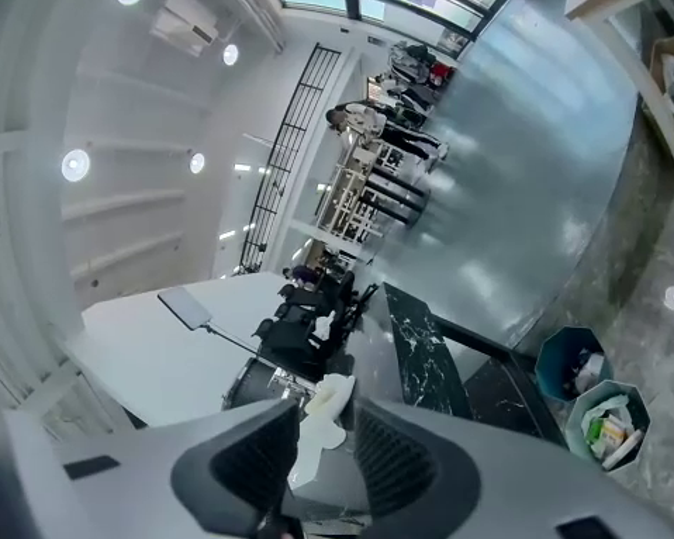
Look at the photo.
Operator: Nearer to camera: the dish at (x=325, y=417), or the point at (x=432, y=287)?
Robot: dish at (x=325, y=417)
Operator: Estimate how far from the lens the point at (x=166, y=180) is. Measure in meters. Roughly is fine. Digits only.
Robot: 4.4
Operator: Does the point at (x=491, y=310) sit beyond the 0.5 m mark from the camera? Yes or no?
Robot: Yes.
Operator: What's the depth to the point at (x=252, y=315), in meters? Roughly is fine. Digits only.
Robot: 3.3
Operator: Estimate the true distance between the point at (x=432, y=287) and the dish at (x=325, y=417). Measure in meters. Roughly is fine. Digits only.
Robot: 1.5
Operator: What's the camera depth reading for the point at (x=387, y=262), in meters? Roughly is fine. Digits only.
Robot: 3.0
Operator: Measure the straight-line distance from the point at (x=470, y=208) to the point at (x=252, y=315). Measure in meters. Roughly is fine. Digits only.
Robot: 3.3
